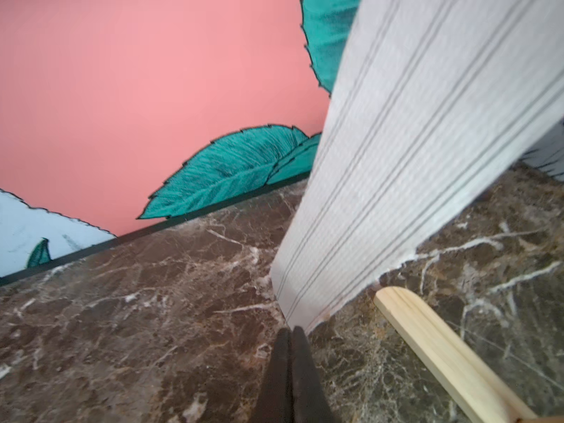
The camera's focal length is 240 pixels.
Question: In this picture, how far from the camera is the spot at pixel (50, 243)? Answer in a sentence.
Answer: The range from the camera to the spot at pixel (50, 243) is 27.5 centimetres.

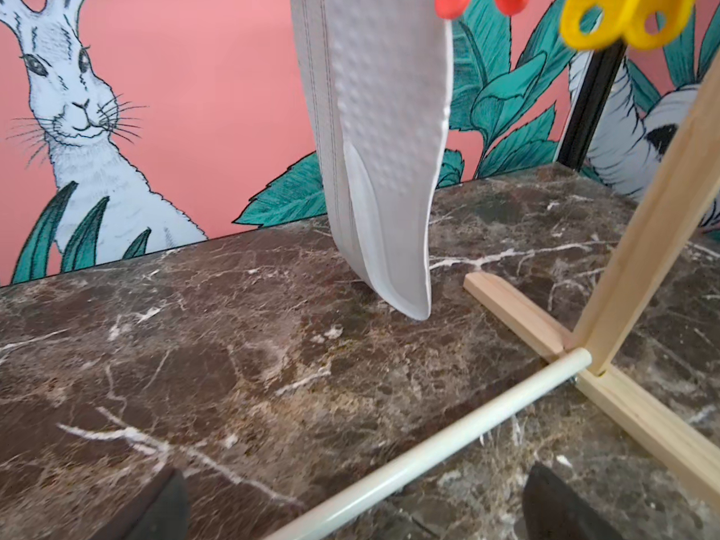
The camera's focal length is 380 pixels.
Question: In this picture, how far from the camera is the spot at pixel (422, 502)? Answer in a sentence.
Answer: The range from the camera to the spot at pixel (422, 502) is 22.0 centimetres.

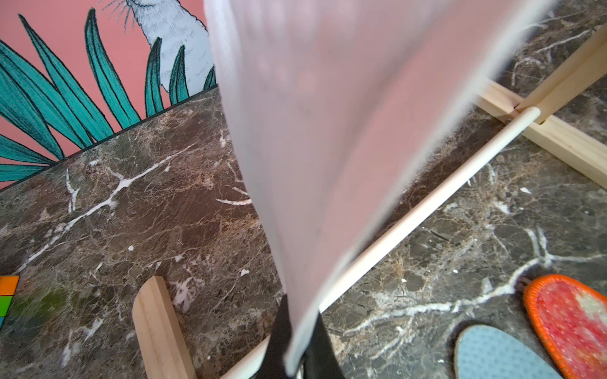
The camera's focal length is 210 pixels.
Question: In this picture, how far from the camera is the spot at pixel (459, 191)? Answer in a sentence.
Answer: The range from the camera to the spot at pixel (459, 191) is 21.9 centimetres.

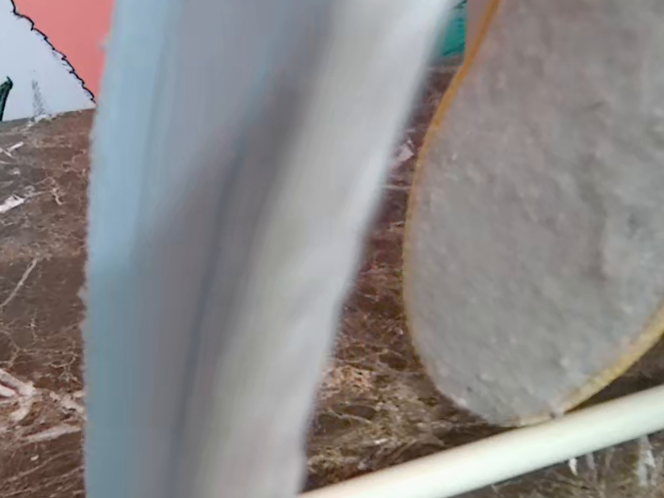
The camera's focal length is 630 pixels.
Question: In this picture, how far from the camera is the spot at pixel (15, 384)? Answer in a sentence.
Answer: The range from the camera to the spot at pixel (15, 384) is 22.8 centimetres.

